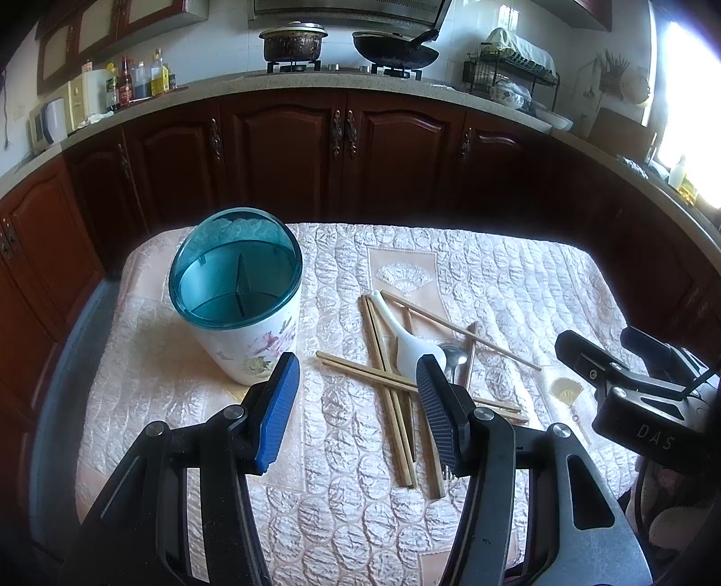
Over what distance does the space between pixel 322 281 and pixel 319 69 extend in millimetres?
969

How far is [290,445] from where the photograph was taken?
22.9 centimetres

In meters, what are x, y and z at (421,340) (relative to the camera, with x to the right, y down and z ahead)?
(0.078, 0.054, 0.325)

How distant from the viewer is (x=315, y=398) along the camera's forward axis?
26.9cm

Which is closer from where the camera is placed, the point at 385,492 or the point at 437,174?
the point at 385,492

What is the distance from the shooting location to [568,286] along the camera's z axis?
1.323 feet

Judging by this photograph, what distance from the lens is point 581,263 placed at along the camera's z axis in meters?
0.43

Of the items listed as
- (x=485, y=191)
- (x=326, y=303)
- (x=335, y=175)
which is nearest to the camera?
(x=326, y=303)

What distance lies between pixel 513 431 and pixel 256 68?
4.987 feet

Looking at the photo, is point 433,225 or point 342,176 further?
point 433,225

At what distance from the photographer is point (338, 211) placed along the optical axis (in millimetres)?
976

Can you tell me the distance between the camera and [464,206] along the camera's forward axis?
1001 millimetres

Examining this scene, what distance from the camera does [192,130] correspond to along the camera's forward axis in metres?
0.67

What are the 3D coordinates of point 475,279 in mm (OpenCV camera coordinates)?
(181, -24, 397)

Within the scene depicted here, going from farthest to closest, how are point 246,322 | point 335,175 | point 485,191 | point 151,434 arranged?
point 485,191 > point 335,175 > point 246,322 > point 151,434

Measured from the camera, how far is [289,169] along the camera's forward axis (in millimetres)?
842

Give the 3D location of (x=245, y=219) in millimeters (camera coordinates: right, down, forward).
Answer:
(-108, -73, 249)

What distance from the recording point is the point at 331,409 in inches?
10.25

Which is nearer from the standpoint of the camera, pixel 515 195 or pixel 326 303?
pixel 326 303

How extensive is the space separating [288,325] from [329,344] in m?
0.10

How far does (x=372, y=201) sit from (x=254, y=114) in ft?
1.69

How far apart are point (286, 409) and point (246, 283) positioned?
19.2 centimetres

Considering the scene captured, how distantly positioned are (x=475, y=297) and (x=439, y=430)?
33.6 cm
